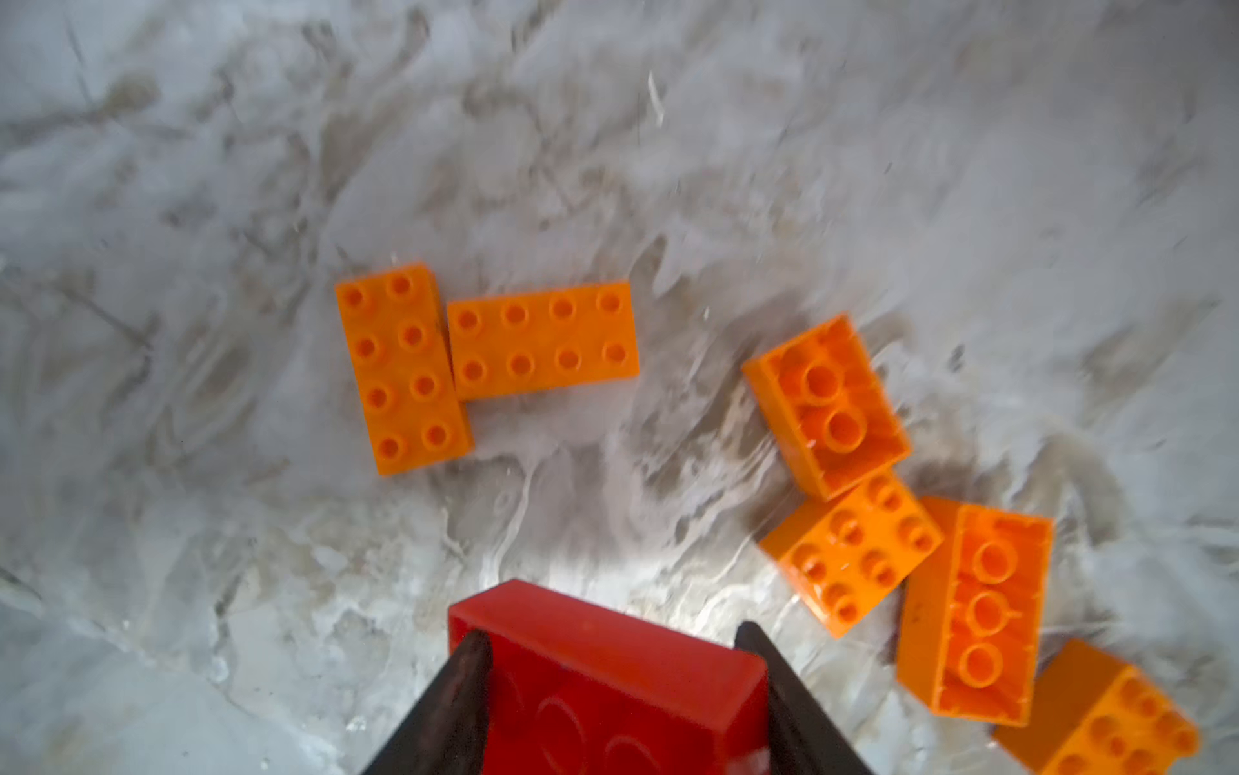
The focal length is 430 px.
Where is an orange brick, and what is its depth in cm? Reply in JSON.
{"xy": [389, 305], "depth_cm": 14.7}
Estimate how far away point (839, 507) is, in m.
0.14
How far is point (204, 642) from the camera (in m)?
0.15
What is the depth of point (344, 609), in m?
0.16
